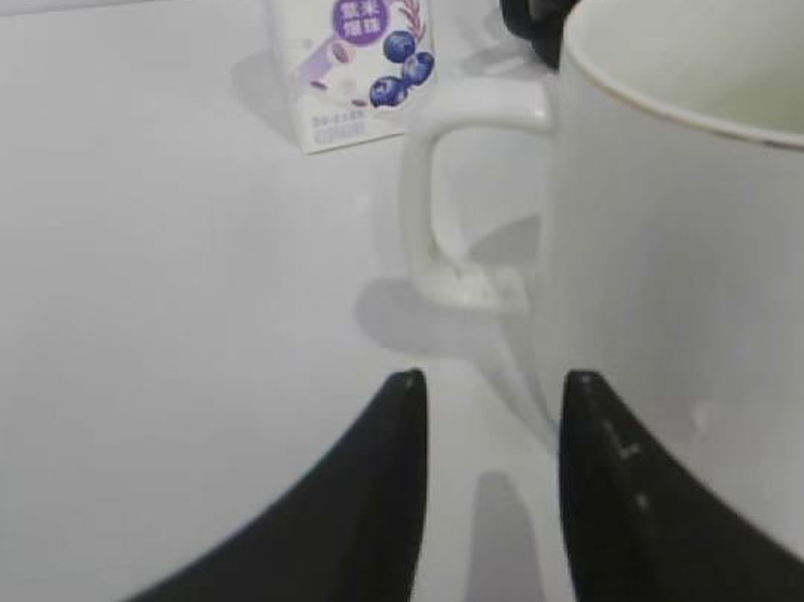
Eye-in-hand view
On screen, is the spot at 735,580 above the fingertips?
No.

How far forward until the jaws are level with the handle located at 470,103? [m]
Approx. 0.036 m.

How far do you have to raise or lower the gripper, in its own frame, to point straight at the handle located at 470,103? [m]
Up: 0.049 m.

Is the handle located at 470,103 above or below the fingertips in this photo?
Above.

